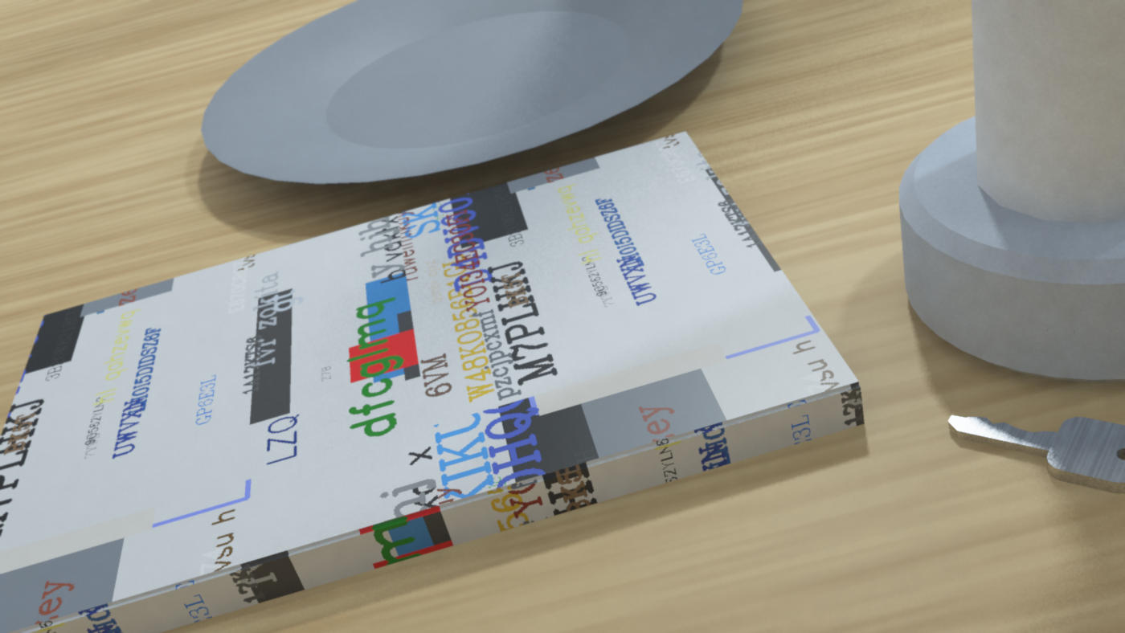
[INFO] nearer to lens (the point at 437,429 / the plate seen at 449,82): the point at 437,429
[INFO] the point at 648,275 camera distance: 34.4 cm
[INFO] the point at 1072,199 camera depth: 27.7 cm
